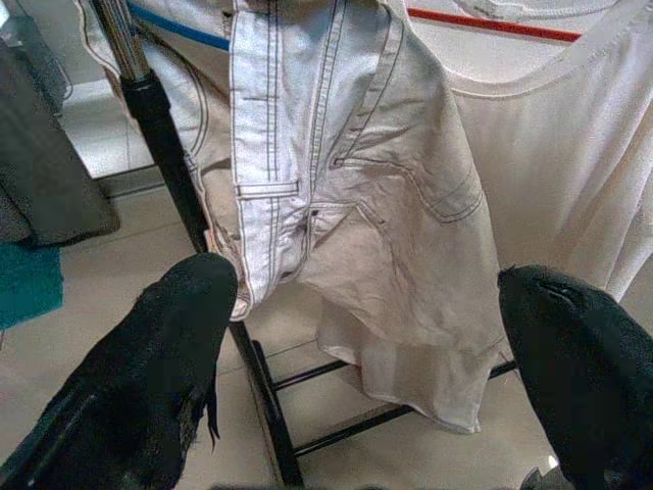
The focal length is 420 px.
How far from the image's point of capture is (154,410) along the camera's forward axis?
6.6cm

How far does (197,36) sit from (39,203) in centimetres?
91.6

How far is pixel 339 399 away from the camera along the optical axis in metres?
0.881

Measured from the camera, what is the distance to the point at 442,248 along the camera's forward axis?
1.254 feet

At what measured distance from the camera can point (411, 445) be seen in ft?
2.710

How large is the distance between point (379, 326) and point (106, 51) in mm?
389

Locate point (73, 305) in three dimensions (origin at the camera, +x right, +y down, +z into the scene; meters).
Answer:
(-0.632, 0.148, 1.018)

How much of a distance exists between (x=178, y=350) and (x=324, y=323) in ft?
2.668

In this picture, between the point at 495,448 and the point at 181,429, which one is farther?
the point at 495,448

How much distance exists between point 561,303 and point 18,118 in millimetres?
1098

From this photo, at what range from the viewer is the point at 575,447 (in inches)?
2.82

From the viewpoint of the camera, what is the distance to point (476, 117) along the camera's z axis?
42.6 centimetres

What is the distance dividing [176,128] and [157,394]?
1.097ft

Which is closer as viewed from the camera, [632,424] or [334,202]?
[632,424]

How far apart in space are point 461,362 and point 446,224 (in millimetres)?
416

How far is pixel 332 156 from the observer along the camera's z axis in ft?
1.036

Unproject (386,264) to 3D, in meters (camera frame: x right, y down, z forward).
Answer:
(0.061, 0.021, 0.448)

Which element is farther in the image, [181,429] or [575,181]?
[575,181]

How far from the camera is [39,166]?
3.084 ft

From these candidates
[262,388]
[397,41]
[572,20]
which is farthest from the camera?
[262,388]

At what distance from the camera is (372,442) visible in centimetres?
83.0

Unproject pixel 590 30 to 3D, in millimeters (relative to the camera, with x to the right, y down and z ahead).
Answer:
(215, -179, 340)

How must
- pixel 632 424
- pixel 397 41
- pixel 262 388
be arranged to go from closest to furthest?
pixel 632 424 < pixel 397 41 < pixel 262 388
